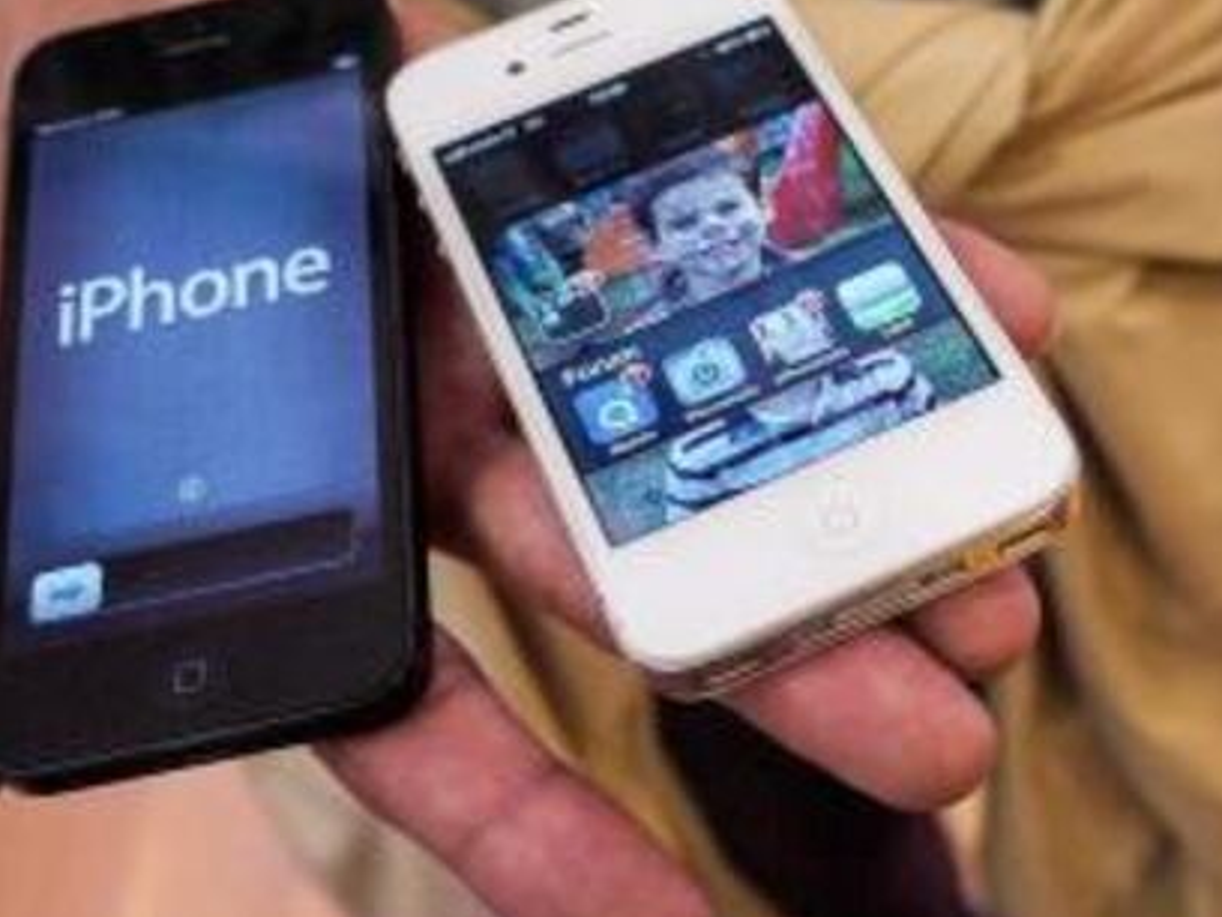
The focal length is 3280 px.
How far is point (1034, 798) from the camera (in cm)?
59.1
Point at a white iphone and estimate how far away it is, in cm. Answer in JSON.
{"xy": [726, 319], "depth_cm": 50.0}
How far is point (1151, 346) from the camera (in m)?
0.544
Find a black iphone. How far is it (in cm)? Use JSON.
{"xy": [196, 394], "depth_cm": 50.2}
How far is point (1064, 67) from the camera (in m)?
0.525
